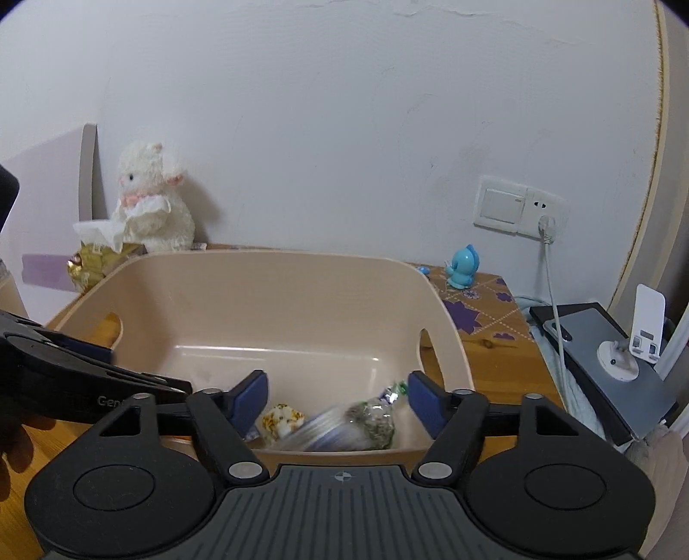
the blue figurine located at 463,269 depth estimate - 18.9 inches
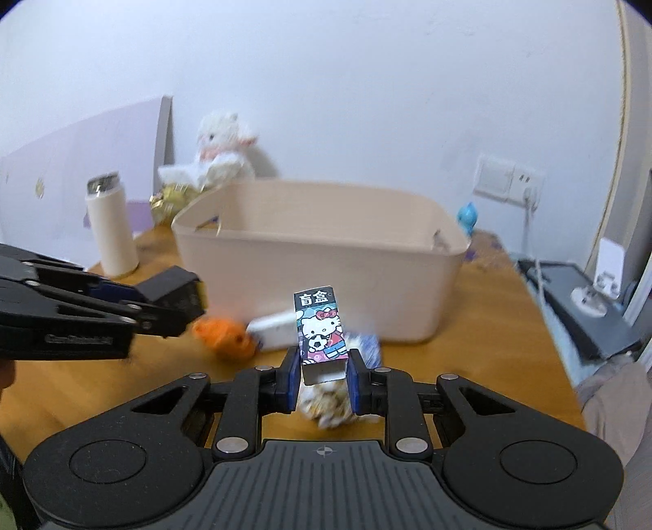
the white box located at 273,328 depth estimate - 11.0 inches
